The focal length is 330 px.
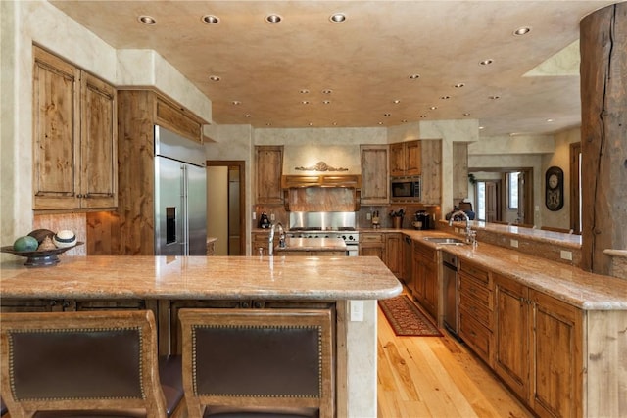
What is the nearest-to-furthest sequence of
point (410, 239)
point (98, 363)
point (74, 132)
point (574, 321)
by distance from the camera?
point (98, 363) < point (574, 321) < point (74, 132) < point (410, 239)

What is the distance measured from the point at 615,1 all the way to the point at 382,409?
3.20 m

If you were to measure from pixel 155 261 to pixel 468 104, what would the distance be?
4497 millimetres

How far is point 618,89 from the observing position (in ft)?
7.12

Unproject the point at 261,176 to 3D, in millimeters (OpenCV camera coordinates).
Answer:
(-986, -608, 6289)

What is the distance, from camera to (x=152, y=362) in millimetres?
1153

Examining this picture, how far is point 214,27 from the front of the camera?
2623mm

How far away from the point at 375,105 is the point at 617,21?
9.08ft

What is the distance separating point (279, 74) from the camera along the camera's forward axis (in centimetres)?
359

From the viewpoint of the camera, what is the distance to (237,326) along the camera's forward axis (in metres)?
1.14

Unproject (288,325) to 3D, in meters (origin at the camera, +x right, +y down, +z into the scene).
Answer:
(-0.08, 0.39, 1.13)

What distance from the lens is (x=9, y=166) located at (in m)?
2.07

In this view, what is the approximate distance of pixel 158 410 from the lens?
3.88ft

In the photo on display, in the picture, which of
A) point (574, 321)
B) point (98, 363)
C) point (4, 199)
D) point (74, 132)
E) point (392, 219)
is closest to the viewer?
point (98, 363)

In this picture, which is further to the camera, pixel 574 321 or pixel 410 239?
pixel 410 239

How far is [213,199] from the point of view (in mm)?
6133

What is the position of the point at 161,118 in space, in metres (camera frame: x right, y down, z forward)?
(-1.47, -0.87, 3.24)

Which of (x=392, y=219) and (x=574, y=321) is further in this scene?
(x=392, y=219)

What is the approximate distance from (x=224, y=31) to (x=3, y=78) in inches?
58.4

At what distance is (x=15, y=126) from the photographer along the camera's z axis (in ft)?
6.75

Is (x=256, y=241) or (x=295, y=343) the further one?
(x=256, y=241)

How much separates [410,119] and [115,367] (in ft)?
18.0

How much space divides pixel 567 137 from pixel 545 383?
249 inches
